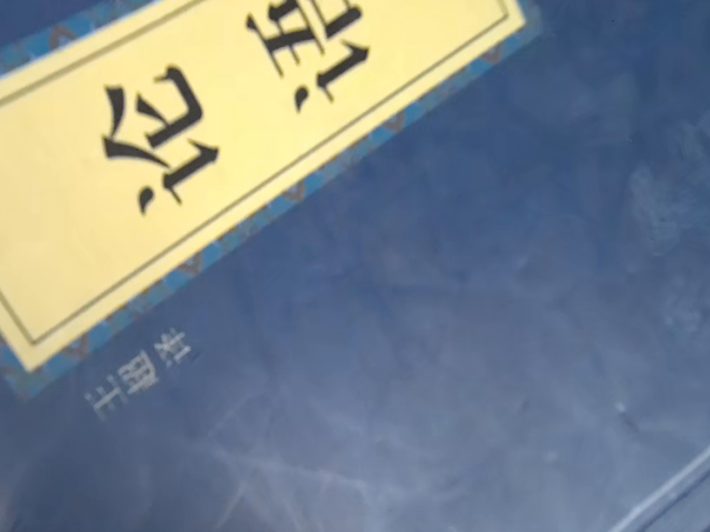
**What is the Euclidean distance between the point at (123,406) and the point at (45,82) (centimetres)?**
about 4.0 cm

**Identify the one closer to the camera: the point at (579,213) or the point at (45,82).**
the point at (45,82)

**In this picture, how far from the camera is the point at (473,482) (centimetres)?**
about 9.8 cm

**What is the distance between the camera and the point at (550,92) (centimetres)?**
about 10.7 cm

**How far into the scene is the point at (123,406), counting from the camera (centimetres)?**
about 7.2 cm

